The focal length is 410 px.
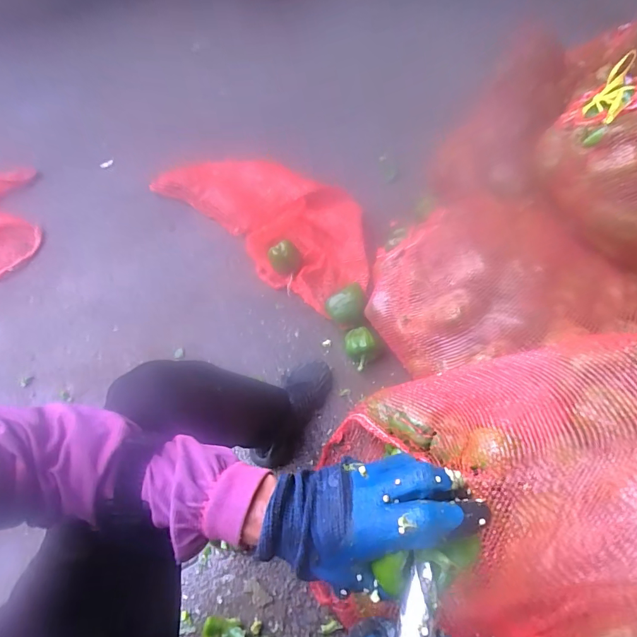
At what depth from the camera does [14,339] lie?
1.02 m

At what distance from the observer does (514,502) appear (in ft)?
1.60

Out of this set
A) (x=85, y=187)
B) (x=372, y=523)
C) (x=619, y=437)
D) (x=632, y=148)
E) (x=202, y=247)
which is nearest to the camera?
(x=372, y=523)

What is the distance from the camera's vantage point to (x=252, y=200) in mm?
1247

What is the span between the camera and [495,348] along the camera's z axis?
666 millimetres

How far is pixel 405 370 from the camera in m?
0.87

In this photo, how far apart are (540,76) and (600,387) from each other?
774 mm

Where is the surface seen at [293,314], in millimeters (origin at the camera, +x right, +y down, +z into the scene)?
(-60, -11, 1017)

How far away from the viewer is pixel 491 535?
49.9 centimetres

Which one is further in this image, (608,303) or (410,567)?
(608,303)

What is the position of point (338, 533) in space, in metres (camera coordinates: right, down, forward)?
(0.014, 0.144, 0.274)

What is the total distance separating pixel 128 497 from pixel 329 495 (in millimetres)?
154

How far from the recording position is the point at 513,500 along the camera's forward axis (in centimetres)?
48.8

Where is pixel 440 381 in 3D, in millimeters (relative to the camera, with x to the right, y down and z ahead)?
(204, 104, 683)

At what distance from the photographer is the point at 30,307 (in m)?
1.08

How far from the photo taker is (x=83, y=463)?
30.1 centimetres

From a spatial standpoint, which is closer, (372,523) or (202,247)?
(372,523)

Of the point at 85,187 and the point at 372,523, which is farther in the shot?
the point at 85,187

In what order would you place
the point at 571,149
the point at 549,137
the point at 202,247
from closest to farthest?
the point at 571,149 < the point at 549,137 < the point at 202,247

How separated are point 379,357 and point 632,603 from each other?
1.850 ft

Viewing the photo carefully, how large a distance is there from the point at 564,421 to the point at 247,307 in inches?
29.11

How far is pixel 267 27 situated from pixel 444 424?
83.4 centimetres

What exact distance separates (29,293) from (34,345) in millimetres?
195
